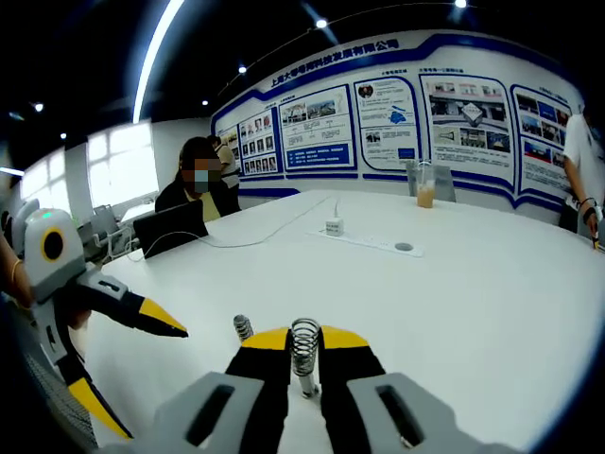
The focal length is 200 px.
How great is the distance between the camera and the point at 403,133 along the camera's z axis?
1672 millimetres

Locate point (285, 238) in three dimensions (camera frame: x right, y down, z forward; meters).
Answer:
(-0.052, 0.012, 0.493)

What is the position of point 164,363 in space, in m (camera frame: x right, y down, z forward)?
(-0.166, 0.152, 0.150)

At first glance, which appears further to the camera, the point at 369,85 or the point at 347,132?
the point at 347,132

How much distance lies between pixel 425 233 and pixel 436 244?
71 mm

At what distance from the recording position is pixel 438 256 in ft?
1.070

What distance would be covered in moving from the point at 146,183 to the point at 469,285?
502.4 centimetres

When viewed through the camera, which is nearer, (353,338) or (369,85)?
(353,338)

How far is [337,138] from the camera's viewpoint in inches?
85.94

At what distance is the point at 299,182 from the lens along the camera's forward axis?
2854 millimetres

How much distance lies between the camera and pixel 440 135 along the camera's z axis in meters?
1.423

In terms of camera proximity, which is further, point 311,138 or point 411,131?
point 311,138

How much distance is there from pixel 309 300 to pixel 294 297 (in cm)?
2.3

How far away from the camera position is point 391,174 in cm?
194.0

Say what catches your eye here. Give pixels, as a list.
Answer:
- spring (304,345)

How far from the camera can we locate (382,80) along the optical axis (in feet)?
5.038

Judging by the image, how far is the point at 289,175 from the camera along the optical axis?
9.561ft

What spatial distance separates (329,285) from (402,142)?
6.542 feet
